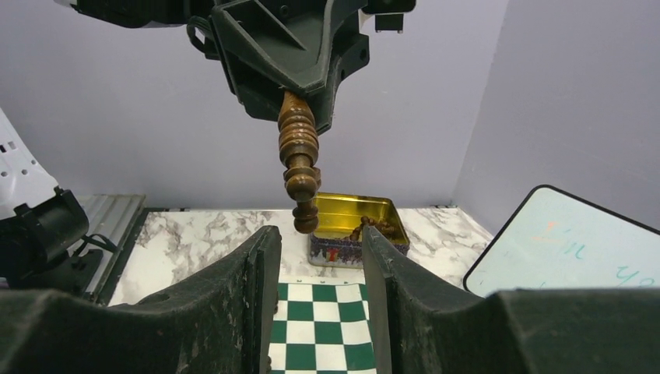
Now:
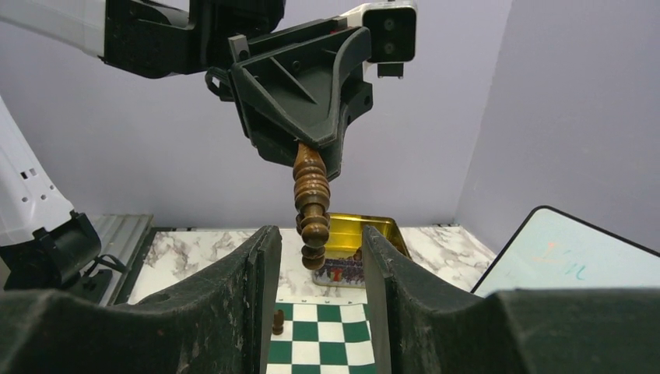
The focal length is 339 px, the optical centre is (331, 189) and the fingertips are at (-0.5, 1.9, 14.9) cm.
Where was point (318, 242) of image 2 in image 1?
[305, 195]
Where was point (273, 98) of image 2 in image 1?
[257, 43]
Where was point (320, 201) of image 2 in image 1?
[307, 151]
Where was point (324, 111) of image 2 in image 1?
[314, 57]
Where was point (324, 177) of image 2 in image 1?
[312, 127]
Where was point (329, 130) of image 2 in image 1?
[318, 76]
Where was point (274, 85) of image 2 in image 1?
[260, 32]
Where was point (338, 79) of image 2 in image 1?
[330, 23]
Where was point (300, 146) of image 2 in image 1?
[286, 95]
